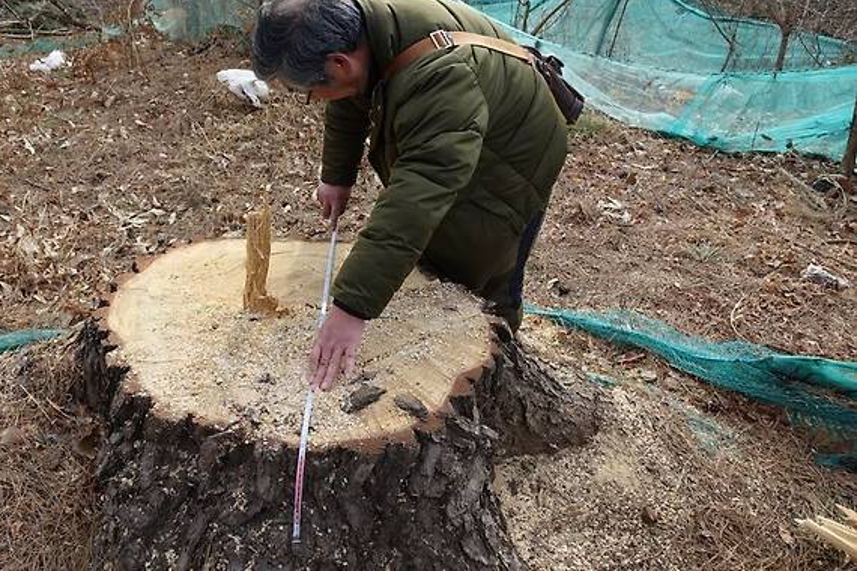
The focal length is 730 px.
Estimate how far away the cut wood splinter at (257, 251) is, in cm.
194.4
